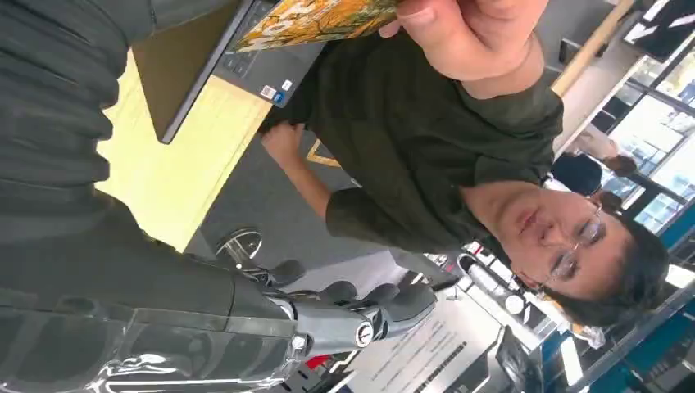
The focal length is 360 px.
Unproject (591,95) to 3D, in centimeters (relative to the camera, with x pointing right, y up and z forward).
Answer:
(168.1, 71.8, 242.6)

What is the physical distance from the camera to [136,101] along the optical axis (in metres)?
0.407

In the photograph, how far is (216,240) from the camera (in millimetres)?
2031

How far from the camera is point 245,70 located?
47.9 centimetres

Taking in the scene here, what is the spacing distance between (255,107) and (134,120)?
0.178 m

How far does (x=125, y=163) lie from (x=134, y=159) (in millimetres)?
11

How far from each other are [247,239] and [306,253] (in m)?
0.917

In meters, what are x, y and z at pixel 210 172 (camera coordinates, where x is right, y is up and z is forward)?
(-0.223, 0.043, 0.572)

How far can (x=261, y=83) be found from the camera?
514 mm

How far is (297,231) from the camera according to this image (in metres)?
2.699

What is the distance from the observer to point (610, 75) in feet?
7.846

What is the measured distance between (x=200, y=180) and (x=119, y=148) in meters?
0.149

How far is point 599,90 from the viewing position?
2412 millimetres

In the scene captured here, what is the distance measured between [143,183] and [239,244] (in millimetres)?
1807

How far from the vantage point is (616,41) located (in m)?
2.367

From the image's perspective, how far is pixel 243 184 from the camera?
1.883m

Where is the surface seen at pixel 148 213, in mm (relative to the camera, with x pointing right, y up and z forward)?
(-300, -21, 531)

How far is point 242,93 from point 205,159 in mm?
117
